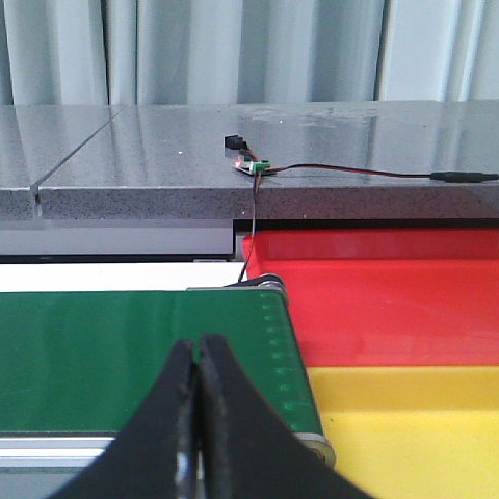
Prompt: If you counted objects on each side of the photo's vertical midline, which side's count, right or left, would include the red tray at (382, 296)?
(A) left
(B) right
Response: (B) right

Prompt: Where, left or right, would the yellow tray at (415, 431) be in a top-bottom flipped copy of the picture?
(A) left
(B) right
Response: (B) right

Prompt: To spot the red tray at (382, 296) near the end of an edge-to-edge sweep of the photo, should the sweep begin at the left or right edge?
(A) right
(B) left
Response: (B) left

